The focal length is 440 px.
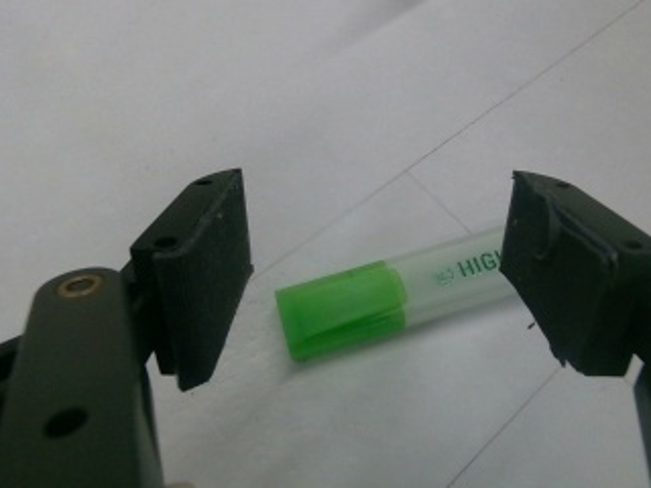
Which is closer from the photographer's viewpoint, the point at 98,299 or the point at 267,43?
the point at 98,299

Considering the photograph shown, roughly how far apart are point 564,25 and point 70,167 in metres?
0.242

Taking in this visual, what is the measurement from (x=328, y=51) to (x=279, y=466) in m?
0.179

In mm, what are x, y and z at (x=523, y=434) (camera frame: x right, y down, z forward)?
(63, 60, 136)

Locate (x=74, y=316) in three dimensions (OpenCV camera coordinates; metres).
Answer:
(-0.039, 0.011, 0.070)

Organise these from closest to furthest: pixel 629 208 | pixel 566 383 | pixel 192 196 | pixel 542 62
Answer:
pixel 192 196 < pixel 566 383 < pixel 629 208 < pixel 542 62

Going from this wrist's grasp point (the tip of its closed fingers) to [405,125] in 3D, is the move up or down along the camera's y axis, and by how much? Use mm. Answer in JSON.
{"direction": "up", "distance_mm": 48}

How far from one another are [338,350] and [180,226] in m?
0.081

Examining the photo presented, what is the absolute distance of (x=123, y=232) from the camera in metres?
0.171

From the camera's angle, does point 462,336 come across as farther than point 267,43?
No

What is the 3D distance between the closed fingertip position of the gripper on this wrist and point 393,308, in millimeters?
45

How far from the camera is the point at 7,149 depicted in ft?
0.619

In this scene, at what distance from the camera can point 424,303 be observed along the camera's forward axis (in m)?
0.144

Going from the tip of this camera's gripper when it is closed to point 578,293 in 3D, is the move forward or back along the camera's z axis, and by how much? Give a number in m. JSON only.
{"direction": "back", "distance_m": 0.026}

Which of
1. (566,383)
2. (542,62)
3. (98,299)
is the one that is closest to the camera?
(98,299)

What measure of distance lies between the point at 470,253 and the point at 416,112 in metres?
0.077

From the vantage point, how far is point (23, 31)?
0.725 feet

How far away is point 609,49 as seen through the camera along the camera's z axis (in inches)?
8.24

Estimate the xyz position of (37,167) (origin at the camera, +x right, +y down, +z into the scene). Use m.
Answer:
(-0.117, -0.031, 0.184)

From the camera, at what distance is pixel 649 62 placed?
206mm

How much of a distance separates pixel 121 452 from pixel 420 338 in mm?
115

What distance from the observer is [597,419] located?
0.137 meters

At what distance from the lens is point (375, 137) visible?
0.189 m

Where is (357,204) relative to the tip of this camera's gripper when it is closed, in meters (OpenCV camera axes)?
(0.002, -0.011, 0.067)

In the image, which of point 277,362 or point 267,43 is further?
point 267,43

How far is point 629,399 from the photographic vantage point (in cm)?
13.9
